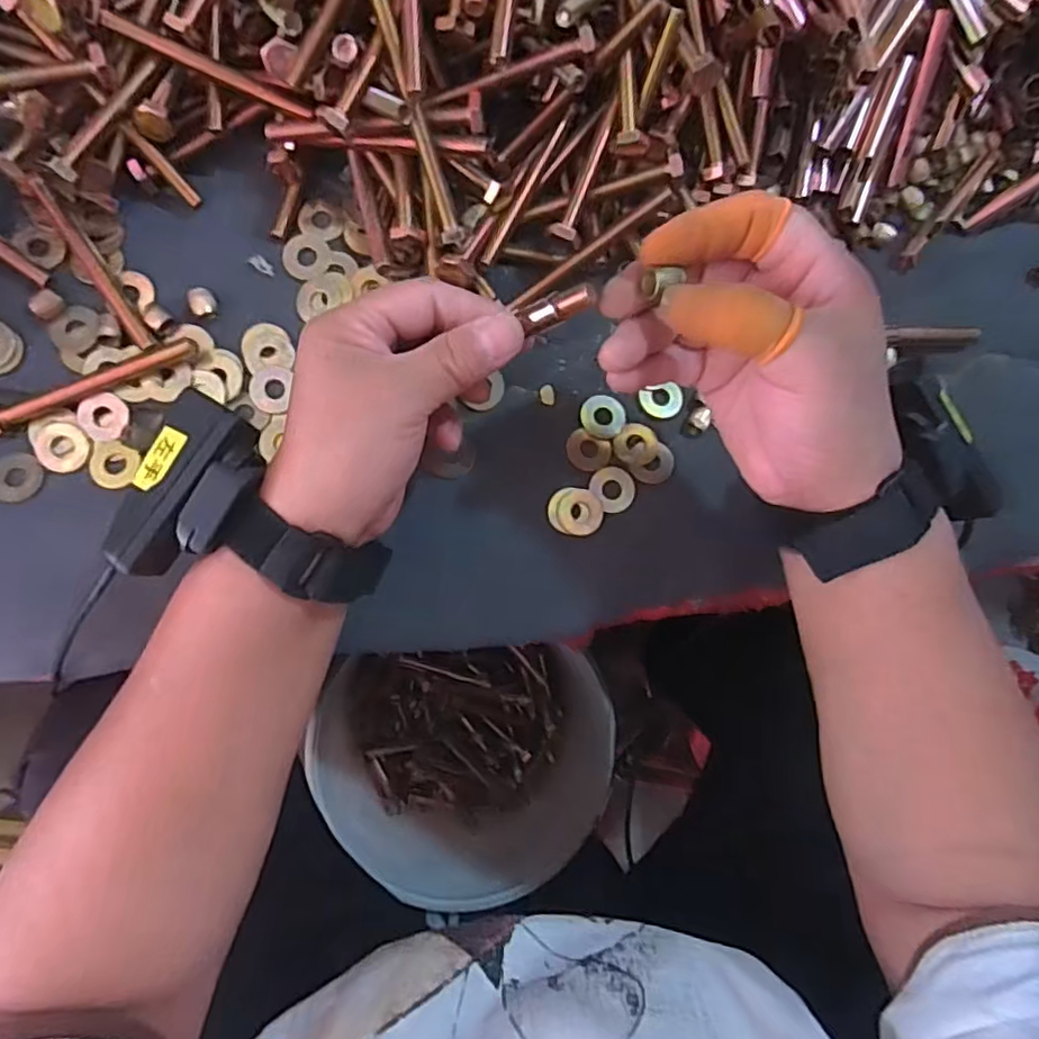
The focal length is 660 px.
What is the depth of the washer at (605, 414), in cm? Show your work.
Edge pixels: (579, 417), (626, 417)
True span ≈ 2.6 cm
Span in the image = 626 - 579 = 47 px
Distance from the camera = focal length * true span / span in the image = 660 * 2.6 / 47 = 36.5 cm
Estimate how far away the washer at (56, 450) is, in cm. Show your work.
Edge pixels: (30, 444), (91, 444)
True span ≈ 3.0 cm
Span in the image = 91 - 30 = 61 px
Distance from the camera = focal length * true span / span in the image = 660 * 3.0 / 61 = 32.5 cm
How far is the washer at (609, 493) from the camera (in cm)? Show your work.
Edge pixels: (600, 469), (627, 508)
True span ≈ 2.6 cm
Span in the image = sqrt((627 - 600)^2 + (508 - 469)^2) = 47 px
Distance from the camera = focal length * true span / span in the image = 660 * 2.6 / 47 = 36.5 cm
